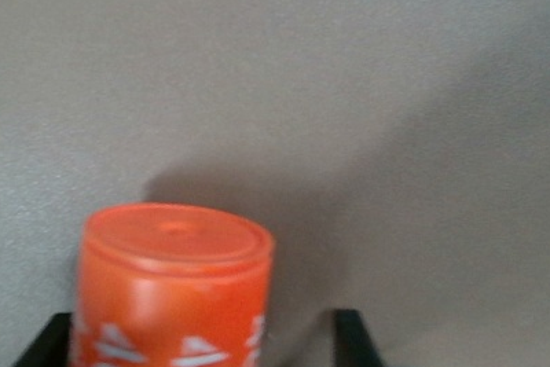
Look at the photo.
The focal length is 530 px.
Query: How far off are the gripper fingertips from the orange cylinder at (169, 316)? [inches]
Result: Around 2.7 in.
